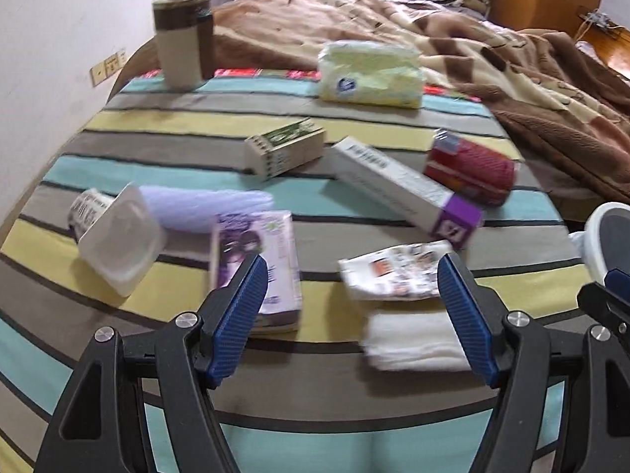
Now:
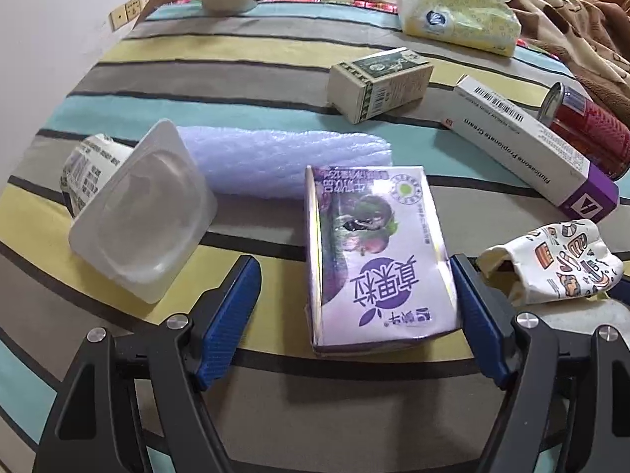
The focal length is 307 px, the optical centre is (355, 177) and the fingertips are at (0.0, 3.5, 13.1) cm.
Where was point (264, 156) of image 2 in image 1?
[192, 206]
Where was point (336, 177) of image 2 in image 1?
[230, 220]
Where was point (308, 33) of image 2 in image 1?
[243, 107]
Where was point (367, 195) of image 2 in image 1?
[247, 230]
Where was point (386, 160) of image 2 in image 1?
[267, 208]
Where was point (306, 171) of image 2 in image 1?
[214, 217]
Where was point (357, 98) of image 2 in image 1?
[261, 162]
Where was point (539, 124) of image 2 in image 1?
[403, 169]
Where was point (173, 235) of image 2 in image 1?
[139, 254]
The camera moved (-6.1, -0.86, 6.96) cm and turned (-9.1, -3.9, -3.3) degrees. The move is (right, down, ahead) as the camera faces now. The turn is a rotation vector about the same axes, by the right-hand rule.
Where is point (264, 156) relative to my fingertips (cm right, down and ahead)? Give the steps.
In image 1: (192, 206)
Lens distortion: too large to triangulate
Estimated depth ≈ 13.3 cm
Right of the camera ≈ -4.1 cm
Down from the camera ≈ -1.0 cm
From the fingertips = (right, down, depth) - fingertips = (-4.1, -1.0, 13.3) - (0.0, 3.5, 13.1) = (-4.1, -4.5, 0.2) cm
Would the fingertips close on that exact spot? no
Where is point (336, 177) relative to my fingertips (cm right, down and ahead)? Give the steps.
In image 1: (230, 220)
Lens distortion: too large to triangulate
Estimated depth ≈ 11.8 cm
Right of the camera = (x - centre x) · depth / focal length = (336 - 355) · 11.8 / 307 = -0.7 cm
Down from the camera = (y - centre y) · depth / focal length = (177 - 177) · 11.8 / 307 = 0.0 cm
From the fingertips = (right, down, depth) - fingertips = (-0.7, 0.0, 11.8) - (0.0, 3.5, 13.1) = (-0.7, -3.5, -1.3) cm
Would the fingertips close on that exact spot? no
